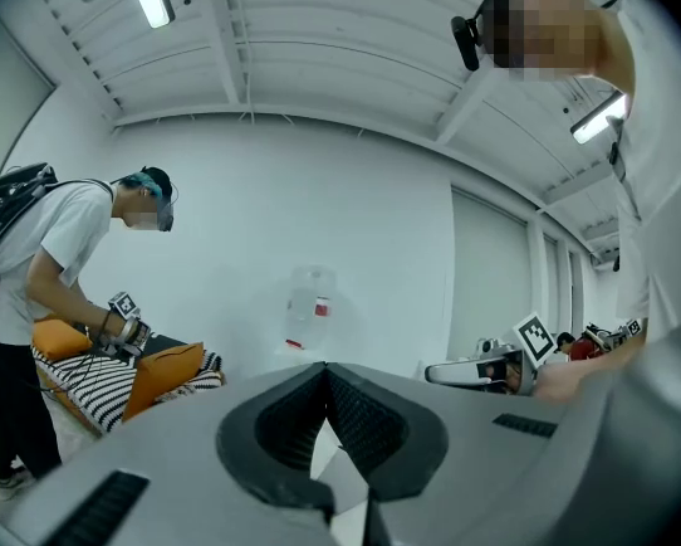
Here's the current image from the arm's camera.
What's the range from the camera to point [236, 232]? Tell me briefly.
Roughly 1.32 metres.

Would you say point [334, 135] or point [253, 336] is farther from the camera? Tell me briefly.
That would be point [334, 135].

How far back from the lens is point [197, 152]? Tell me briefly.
It's 1.38 metres away.

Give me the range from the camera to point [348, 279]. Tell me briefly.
Somewhere near 1.38 metres.

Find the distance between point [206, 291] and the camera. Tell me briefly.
Its depth is about 1.20 metres.

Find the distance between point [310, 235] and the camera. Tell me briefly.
Maybe 1.40 metres.

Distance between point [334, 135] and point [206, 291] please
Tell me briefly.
~1.80 metres

